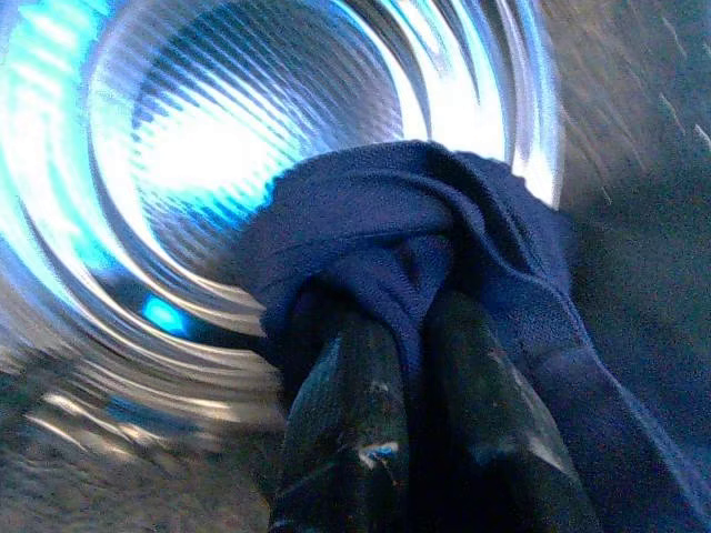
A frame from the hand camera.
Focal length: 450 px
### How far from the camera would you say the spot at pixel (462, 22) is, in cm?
about 46.2cm

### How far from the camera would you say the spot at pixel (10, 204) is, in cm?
about 36.5cm

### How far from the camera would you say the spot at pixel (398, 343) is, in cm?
about 7.3cm

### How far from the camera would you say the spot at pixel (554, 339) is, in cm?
about 9.1cm

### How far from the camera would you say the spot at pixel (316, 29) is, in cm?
about 46.0cm

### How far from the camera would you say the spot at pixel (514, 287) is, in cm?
about 8.8cm

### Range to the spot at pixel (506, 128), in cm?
about 46.3cm

